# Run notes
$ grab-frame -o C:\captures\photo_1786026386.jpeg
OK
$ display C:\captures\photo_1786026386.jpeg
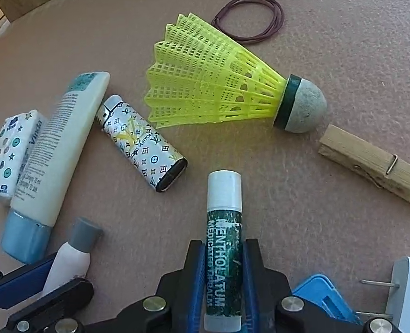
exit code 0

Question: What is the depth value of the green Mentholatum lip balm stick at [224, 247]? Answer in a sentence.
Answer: In this image, the depth of the green Mentholatum lip balm stick at [224, 247] is roughly 115 millimeters.

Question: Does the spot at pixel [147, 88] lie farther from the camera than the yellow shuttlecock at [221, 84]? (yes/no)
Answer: Yes

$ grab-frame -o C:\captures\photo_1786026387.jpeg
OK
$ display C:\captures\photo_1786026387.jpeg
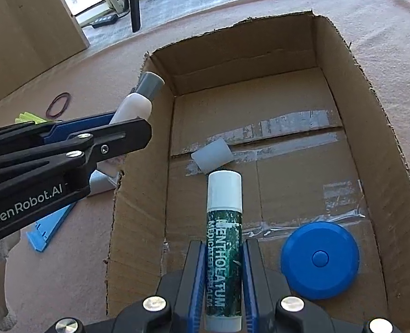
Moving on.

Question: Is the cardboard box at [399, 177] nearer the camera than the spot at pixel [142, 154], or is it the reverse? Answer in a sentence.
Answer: Of the two, the cardboard box at [399, 177] and the spot at pixel [142, 154], the one nearest the camera is the cardboard box at [399, 177].

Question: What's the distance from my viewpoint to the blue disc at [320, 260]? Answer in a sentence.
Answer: Measured from the camera, the blue disc at [320, 260] is 158 millimeters away.

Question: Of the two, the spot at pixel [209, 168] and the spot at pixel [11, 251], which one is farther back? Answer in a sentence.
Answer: For the spot at pixel [209, 168] versus the spot at pixel [11, 251], the deeper object is the spot at pixel [11, 251].

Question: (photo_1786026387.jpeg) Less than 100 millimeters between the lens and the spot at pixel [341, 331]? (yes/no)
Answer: Yes

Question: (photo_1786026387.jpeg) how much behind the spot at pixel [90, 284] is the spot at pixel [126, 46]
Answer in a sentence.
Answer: Taking the spot at pixel [90, 284] as the reference, the spot at pixel [126, 46] is farther away by 193 millimeters.

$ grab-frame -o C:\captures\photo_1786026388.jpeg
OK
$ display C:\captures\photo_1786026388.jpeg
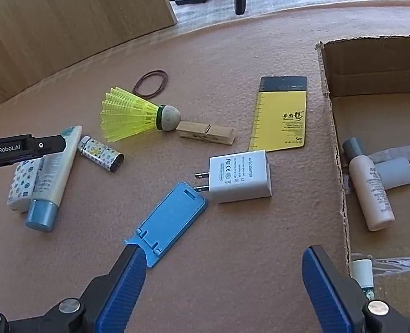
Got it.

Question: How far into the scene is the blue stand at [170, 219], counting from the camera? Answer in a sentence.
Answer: The photo places the blue stand at [170, 219] at a depth of 244 millimeters.

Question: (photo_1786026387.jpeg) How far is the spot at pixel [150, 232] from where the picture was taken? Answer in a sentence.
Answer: Looking through the camera, the spot at pixel [150, 232] is about 204 millimeters away.

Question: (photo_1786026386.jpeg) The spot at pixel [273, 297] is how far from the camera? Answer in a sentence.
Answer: The spot at pixel [273, 297] sits 83 millimeters from the camera.

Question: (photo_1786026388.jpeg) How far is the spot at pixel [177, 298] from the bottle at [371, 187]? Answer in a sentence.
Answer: The estimated distance from the bottle at [371, 187] to the spot at pixel [177, 298] is 168 millimeters.

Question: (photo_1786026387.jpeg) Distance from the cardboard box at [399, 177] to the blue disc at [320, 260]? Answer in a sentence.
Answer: As the crow flies, the blue disc at [320, 260] to the cardboard box at [399, 177] is 68 millimeters.

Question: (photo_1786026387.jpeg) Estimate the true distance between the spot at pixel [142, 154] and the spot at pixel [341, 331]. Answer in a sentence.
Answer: As the crow flies, the spot at pixel [142, 154] to the spot at pixel [341, 331] is 187 millimeters.

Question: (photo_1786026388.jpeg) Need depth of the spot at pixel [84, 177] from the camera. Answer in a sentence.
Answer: The photo places the spot at pixel [84, 177] at a depth of 322 millimeters.

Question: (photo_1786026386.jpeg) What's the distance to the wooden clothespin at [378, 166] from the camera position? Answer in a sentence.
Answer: Relative to the camera, the wooden clothespin at [378, 166] sits at a depth of 108 millimeters.

